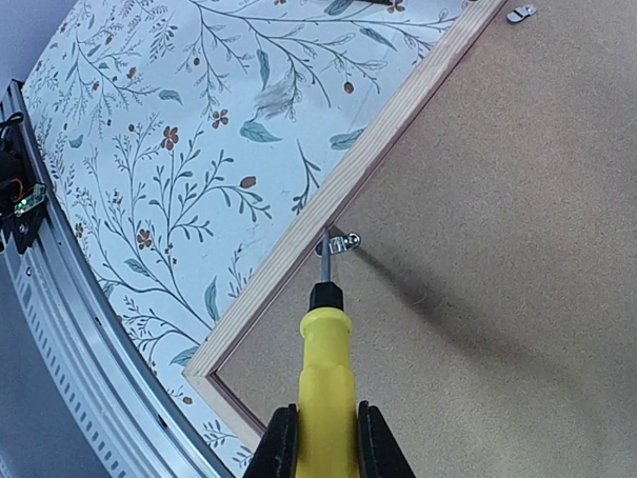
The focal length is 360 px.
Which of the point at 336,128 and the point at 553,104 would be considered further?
the point at 336,128

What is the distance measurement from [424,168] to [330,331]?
9.8 cm

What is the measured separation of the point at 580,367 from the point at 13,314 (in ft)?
1.733

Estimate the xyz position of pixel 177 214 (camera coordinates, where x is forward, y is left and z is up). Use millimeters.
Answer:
(236, 98, 17)

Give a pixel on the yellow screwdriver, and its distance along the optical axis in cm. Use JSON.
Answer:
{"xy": [325, 372], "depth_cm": 10.5}

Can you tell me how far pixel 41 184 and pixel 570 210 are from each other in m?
0.438

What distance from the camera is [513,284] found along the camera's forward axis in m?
0.154

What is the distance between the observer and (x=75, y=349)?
0.877ft

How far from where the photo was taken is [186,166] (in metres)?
0.236

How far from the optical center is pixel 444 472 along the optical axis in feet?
0.510

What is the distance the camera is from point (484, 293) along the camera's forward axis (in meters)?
0.159

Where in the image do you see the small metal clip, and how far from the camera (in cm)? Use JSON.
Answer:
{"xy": [340, 241], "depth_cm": 18.4}

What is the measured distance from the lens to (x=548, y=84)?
0.500 ft

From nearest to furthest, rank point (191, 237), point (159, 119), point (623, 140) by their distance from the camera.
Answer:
point (623, 140) < point (191, 237) < point (159, 119)

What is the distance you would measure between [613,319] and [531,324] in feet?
0.154

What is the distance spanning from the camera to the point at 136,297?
24.4cm

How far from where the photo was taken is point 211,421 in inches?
8.49

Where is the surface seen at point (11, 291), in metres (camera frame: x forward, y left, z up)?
(0.320, 0.371, -0.063)

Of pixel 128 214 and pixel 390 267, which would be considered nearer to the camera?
pixel 390 267
